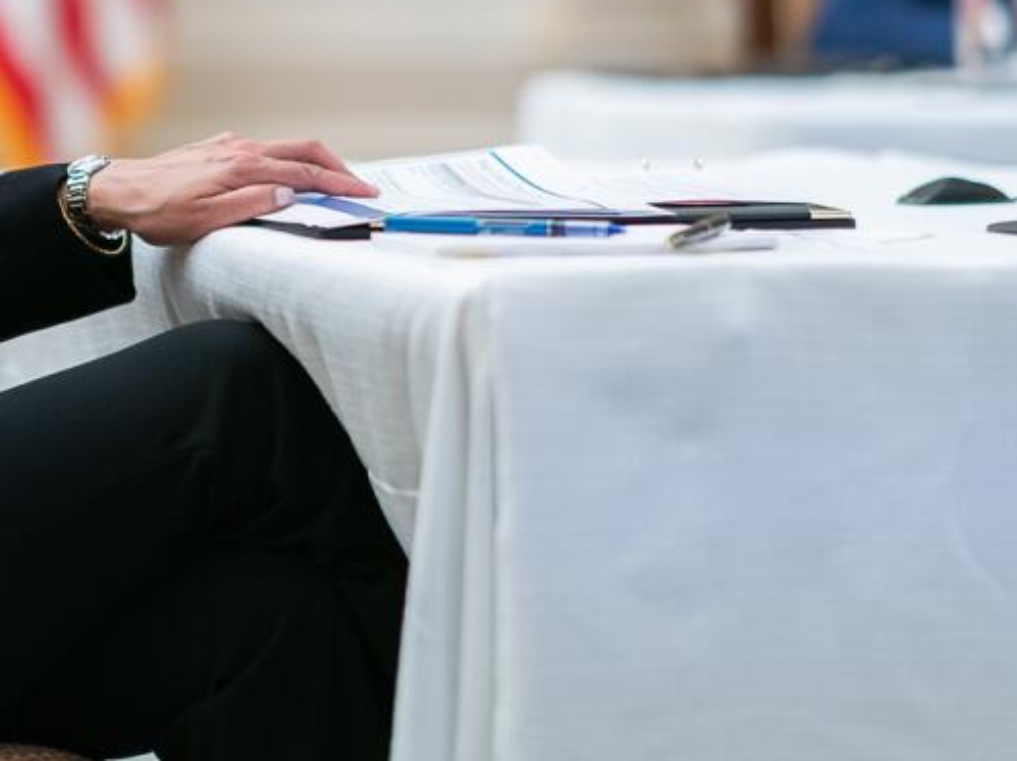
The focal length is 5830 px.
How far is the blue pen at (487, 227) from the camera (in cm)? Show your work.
Edge pixels: (380, 223), (625, 230)
Physical size across the view ≈ 14.5 cm
Size in pixels = sqrt((625 - 380)^2 + (230 - 223)^2) = 245 px
Distance = focal length * physical size / size in pixels = 5830 * 14.5 / 245 = 345.0 cm
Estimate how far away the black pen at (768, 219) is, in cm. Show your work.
Edge pixels: (664, 221), (853, 215)
Physical size across the view ≈ 11.6 cm
Size in pixels = sqrt((853 - 664)^2 + (221 - 215)^2) = 189 px
Distance = focal length * physical size / size in pixels = 5830 * 11.6 / 189 = 357.8 cm
